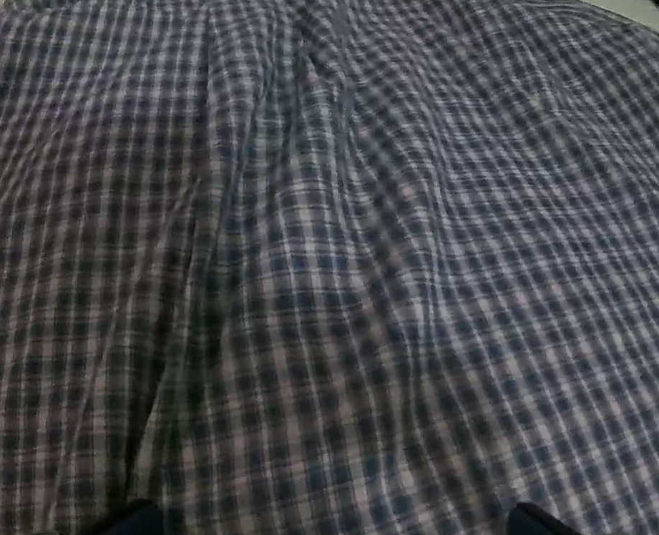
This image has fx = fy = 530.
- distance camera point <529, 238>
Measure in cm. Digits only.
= 22.1
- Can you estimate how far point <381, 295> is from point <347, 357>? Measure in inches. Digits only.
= 1.1
